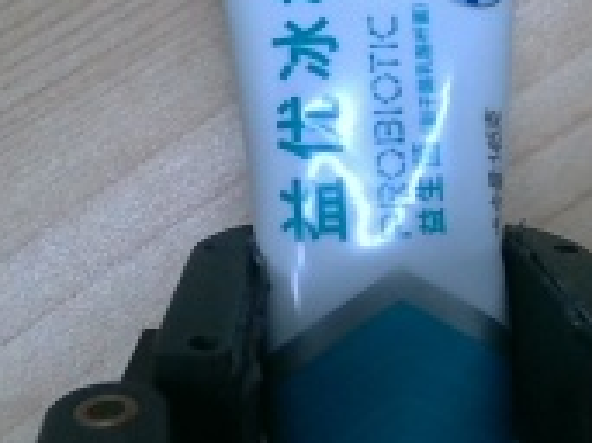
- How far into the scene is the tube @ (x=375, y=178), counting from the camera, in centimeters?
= 8
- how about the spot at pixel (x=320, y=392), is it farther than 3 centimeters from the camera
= Yep.
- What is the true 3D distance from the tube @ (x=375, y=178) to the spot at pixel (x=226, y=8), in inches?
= 1
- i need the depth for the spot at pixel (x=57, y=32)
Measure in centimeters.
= 12
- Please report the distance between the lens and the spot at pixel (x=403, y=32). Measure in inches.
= 3
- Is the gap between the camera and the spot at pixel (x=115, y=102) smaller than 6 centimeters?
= Nope.
